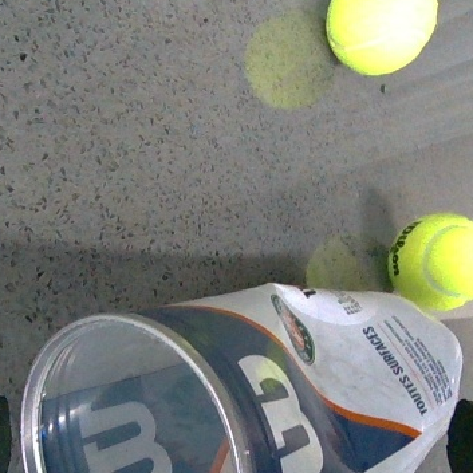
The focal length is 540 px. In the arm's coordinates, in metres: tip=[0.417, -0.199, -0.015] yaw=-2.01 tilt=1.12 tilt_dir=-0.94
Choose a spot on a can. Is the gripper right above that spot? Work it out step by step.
Can: pixel (269, 385)
Going straight down, the gripper lands at: (14, 451)
Error right in the image ≈ 0.032 m
Error up in the image ≈ 0.015 m
Image right, in the arm's axes = (cos(yaw), sin(yaw)) = (cos(-2.01), sin(-2.01)) = (-0.425, -0.905)
Image up, in the arm's axes = (-sin(yaw), cos(yaw)) = (0.905, -0.425)
Move = error right × image right + error up × image up = 0.032 × (-0.425, -0.905) + 0.015 × (0.905, -0.425) = (0.000, -0.035) m
Goal = tip + move = (0.417, -0.199) + (0.000, -0.035) = (0.417, -0.234) m
Distance to move = √(0.000² + (-0.035)²) = 0.035 m
Lined up (within 0.02 m)? 0.035 ≥ 0.02, so no
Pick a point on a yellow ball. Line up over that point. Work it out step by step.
Yellow ball: pixel (382, 20)
Going straight down, the gripper lands at: (14, 451)
Error right in the image ≈ 0.169 m
Error up in the image ≈ 0.263 m
Image right, in the arm's axes = (cos(yaw), sin(yaw)) = (cos(-2.01), sin(-2.01)) = (-0.425, -0.905)
Image up, in the arm's axes = (-sin(yaw), cos(yaw)) = (0.905, -0.425)
Move = error right × image right + error up × image up = 0.169 × (-0.425, -0.905) + 0.263 × (0.905, -0.425) = (0.166, -0.265) m
Goal = tip + move = (0.417, -0.199) + (0.166, -0.265) = (0.583, -0.464) m
Distance to move = √(0.166² + (-0.265)²) = 0.313 m
Lined up to begin with (within 0.02 m)? 0.313 ≥ 0.02, so no
